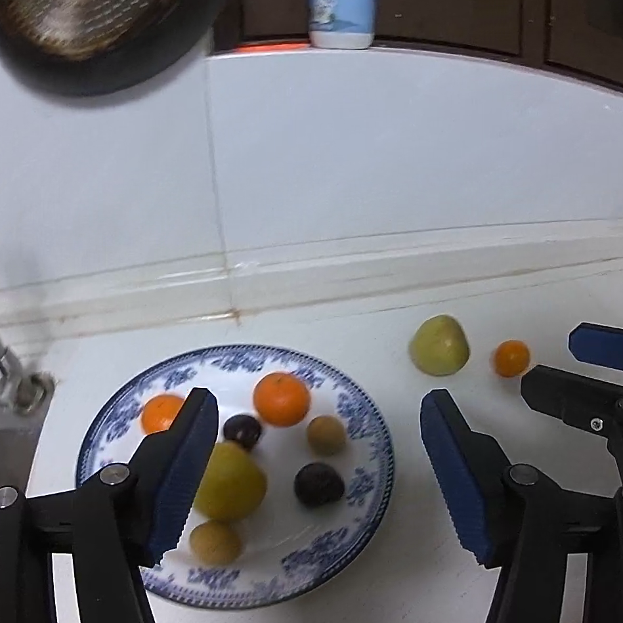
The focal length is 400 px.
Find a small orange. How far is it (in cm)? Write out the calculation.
Pixel: (281, 396)
Endpoints: (253, 399), (310, 399)
Apparent span = 310 - 253 = 57 px
Actual span: about 4.0 cm
Depth = focal length * actual span / apparent span = 400 * 4.0 / 57 = 28.1 cm
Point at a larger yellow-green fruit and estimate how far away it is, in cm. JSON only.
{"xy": [234, 485], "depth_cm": 20.2}
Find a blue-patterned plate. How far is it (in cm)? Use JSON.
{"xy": [296, 547], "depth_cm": 19.9}
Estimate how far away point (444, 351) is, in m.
0.304
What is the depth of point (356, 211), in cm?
39.2
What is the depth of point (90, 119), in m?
0.283
